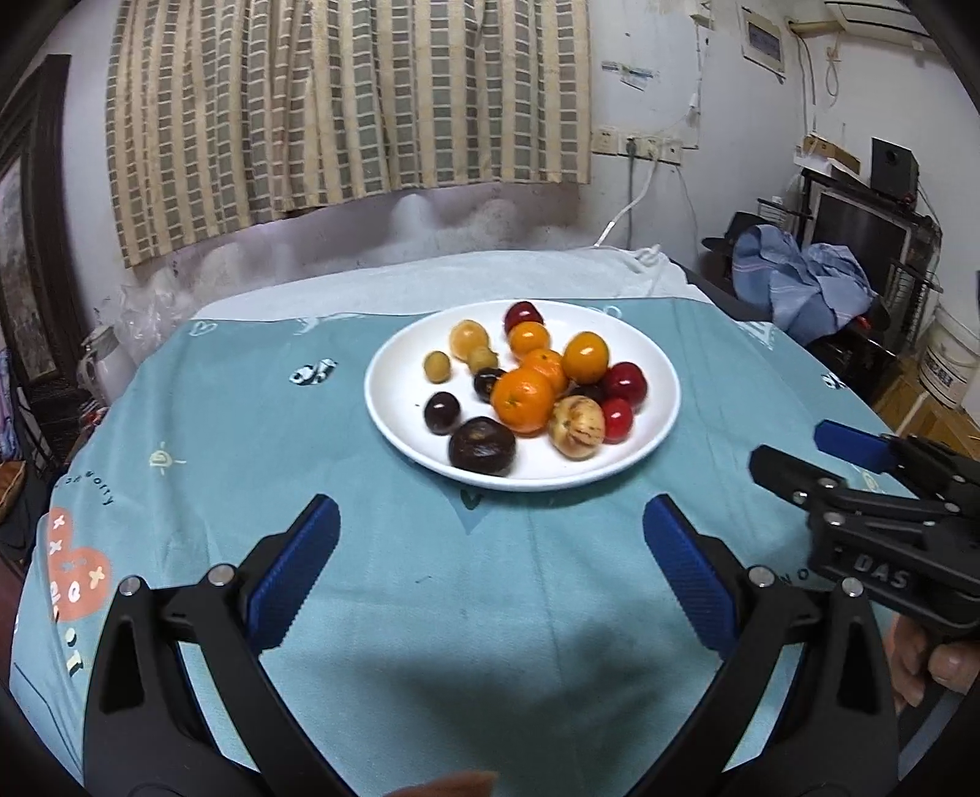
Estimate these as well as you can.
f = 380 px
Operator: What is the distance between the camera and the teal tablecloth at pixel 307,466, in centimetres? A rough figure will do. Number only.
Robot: 26
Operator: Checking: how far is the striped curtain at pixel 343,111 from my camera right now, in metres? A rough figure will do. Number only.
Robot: 0.66
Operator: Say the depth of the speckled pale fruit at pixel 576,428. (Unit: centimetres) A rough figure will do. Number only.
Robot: 24
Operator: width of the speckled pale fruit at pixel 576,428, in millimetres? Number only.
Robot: 39
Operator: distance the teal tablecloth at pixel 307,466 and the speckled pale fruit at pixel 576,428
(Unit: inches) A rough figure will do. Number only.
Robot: 8
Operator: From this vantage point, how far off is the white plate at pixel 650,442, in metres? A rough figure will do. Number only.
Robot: 0.23
